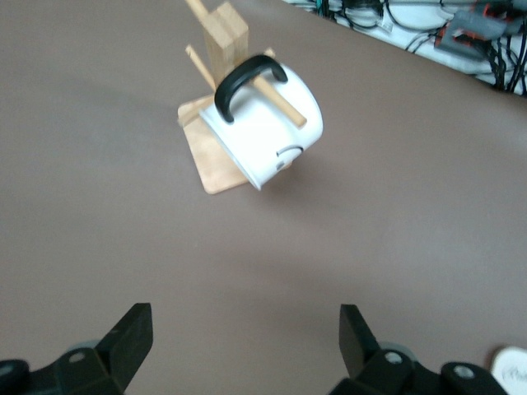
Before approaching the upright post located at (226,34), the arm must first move 18 millimeters left and 176 millimeters up.
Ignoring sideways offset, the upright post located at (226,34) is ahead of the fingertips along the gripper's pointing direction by 78 millimeters.
